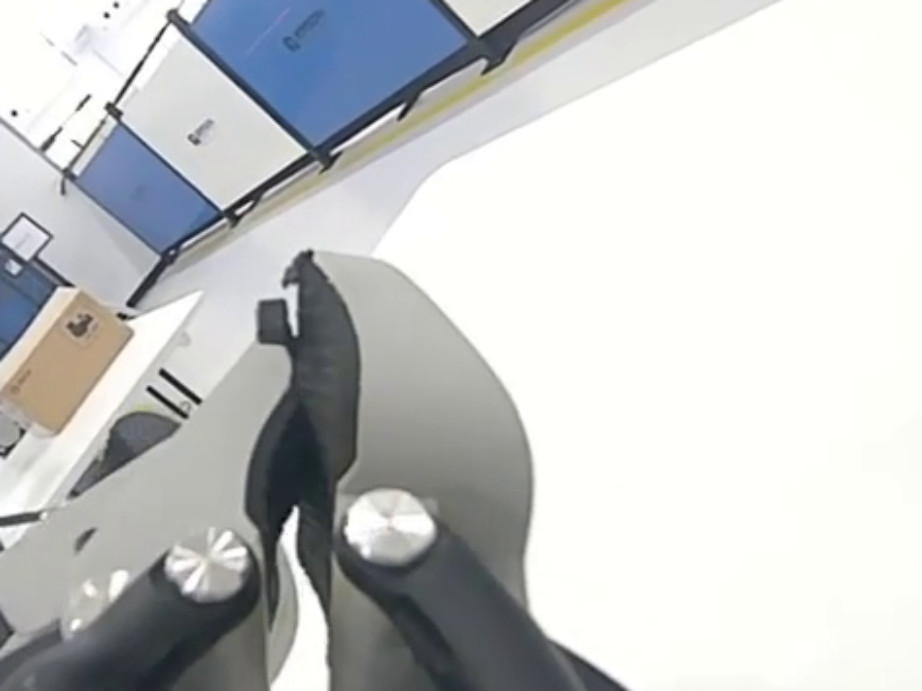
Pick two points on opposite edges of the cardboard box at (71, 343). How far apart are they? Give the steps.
True size: about 26.3 cm
Edges: (16, 413), (102, 305)
Size in pixels = sqrt((102 - 16)^2 + (413 - 305)^2) = 138 px
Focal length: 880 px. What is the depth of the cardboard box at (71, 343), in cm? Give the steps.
Depth = focal length * true size / size in pixels = 880 * 26.3 / 138 = 167.7 cm
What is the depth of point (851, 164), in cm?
34.2
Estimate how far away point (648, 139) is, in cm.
47.7
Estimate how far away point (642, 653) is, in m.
0.273
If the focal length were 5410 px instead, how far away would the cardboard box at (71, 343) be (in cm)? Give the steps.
Depth = focal length * true size / size in pixels = 5410 * 26.3 / 138 = 1031.0 cm
